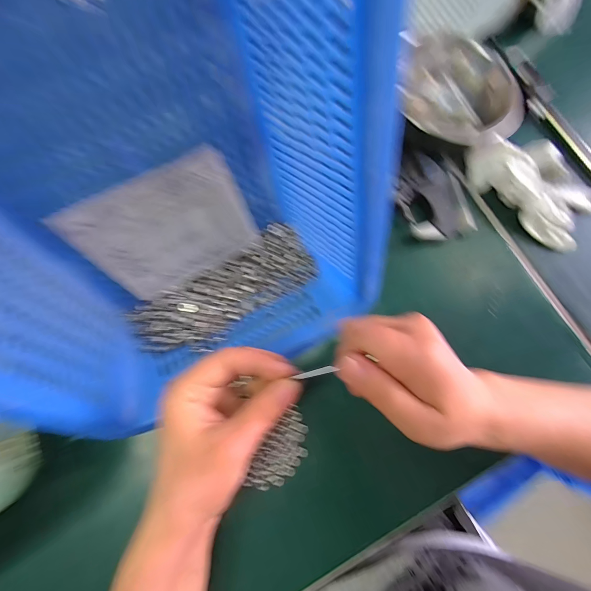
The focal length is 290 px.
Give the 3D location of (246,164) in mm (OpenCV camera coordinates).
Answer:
(-36, -94, 208)

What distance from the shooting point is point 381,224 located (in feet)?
0.575

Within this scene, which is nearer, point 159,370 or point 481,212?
point 159,370

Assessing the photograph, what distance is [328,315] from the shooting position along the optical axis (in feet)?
0.812

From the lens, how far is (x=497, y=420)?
176 mm

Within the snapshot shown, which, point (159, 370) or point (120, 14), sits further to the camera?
point (159, 370)

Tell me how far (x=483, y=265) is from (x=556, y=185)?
10.2 cm

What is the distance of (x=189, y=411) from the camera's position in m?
0.164

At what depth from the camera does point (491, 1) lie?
28.5 cm

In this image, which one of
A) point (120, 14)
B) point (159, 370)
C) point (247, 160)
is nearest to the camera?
point (120, 14)

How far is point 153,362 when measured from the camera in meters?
0.239

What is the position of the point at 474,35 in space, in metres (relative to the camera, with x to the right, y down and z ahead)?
(0.188, -0.272, 0.303)

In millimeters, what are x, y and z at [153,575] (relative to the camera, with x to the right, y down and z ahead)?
(-76, 149, 154)

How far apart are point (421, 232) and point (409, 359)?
0.163 metres

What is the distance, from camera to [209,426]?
16.3cm

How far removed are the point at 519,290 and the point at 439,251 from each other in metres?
0.079

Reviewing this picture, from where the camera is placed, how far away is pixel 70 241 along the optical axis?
18.7 cm

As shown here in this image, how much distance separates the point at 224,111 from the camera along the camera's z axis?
176 mm

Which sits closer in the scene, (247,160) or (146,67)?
(146,67)

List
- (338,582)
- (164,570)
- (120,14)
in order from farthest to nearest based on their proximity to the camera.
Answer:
(338,582) → (164,570) → (120,14)

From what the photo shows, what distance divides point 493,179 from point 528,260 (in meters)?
0.084

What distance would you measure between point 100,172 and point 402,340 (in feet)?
0.641
